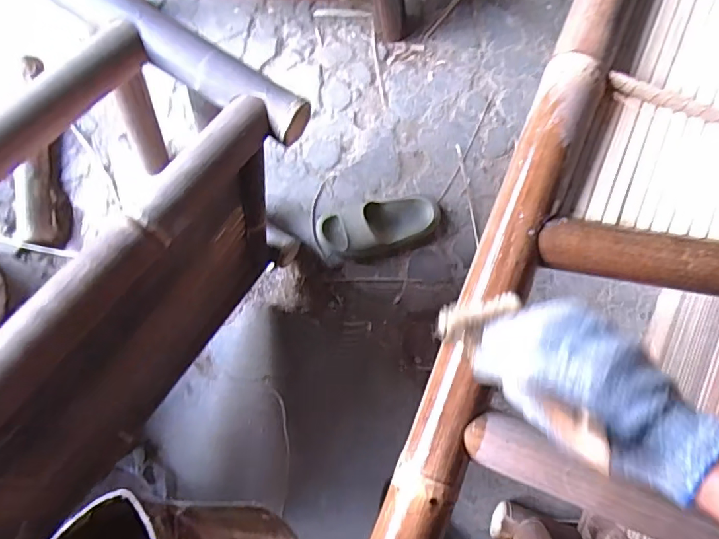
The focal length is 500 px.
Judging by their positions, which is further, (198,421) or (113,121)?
(113,121)

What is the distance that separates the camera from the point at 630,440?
0.308m

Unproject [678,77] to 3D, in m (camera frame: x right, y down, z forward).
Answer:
(0.333, -0.200, 0.497)

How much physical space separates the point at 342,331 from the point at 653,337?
1.922 feet

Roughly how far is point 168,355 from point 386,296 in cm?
41.1

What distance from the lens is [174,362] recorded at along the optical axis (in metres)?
0.877

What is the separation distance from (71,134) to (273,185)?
1.521 ft

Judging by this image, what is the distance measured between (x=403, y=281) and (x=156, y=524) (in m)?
0.801

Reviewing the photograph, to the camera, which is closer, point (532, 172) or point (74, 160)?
point (532, 172)

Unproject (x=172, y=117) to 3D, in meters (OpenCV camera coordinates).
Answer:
(-0.399, -0.327, 1.112)

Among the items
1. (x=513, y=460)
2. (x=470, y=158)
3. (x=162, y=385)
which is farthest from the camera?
(x=470, y=158)

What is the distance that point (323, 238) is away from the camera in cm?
100.5

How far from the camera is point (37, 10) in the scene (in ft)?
3.973

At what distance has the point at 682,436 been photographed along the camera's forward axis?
0.990 feet

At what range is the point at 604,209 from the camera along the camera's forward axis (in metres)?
0.492

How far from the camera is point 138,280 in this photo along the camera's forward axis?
1.861 feet

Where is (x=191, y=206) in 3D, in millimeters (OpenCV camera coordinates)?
(-192, -73, 594)

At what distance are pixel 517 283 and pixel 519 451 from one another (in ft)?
0.516

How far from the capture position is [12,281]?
110.5cm

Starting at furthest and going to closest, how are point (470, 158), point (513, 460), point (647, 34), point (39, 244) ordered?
point (39, 244) > point (470, 158) > point (647, 34) > point (513, 460)

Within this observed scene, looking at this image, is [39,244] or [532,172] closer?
[532,172]

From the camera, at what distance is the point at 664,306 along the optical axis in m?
0.869

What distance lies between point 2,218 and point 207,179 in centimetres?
79.6
